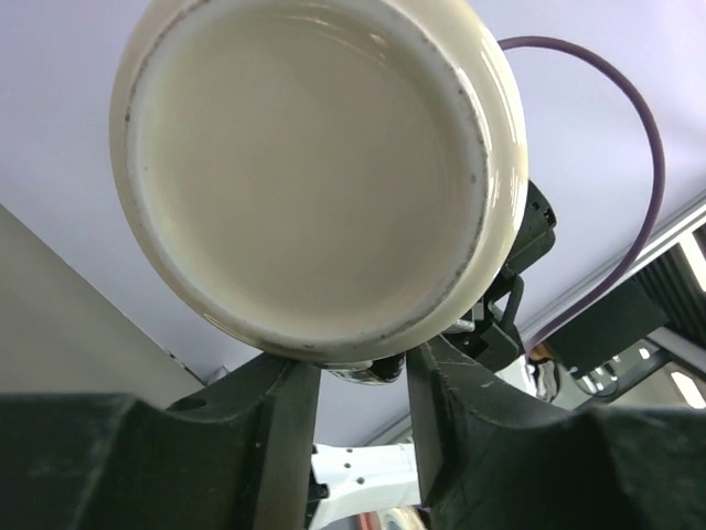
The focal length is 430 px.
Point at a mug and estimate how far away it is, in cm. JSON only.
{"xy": [320, 155], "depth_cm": 9.5}
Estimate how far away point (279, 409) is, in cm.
8.3
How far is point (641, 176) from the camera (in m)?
0.70
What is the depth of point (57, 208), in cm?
60.0
